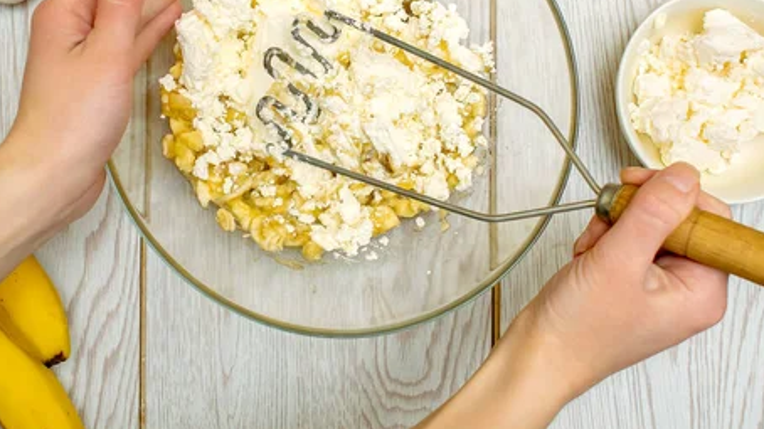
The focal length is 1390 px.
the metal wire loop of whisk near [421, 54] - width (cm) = 7.0
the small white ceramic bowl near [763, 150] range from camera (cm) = 74.8
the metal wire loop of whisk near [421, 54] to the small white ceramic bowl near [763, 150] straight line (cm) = 21.2
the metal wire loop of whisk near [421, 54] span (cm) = 17.4
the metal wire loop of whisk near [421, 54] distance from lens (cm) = 66.5
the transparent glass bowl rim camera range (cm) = 70.4
